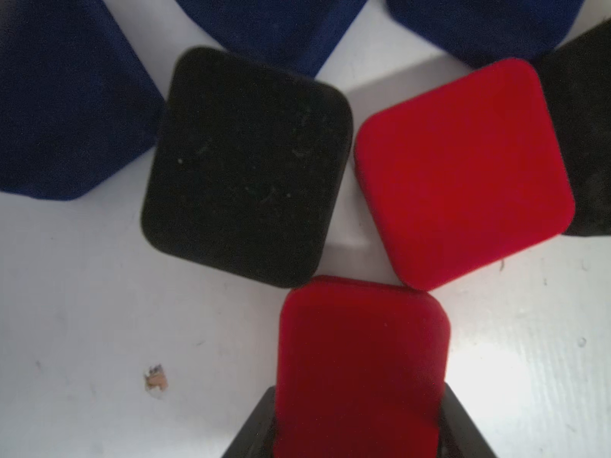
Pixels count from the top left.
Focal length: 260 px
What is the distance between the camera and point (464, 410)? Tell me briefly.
Approximately 0.065m.
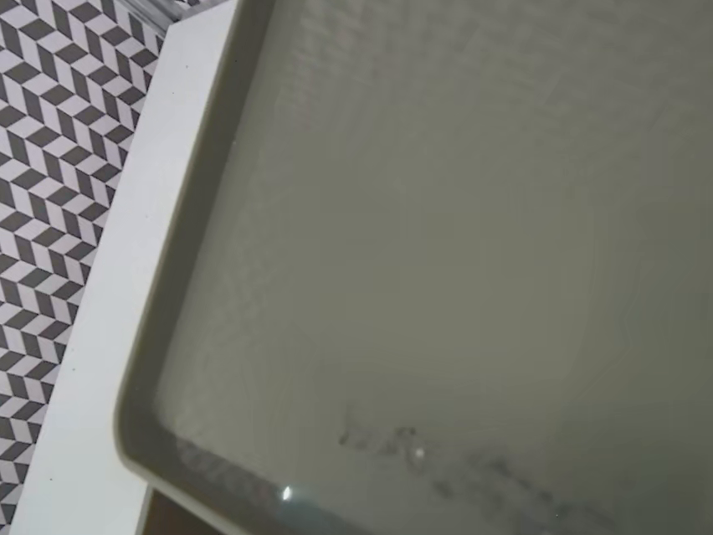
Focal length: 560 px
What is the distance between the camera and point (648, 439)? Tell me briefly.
Approximately 0.065m.
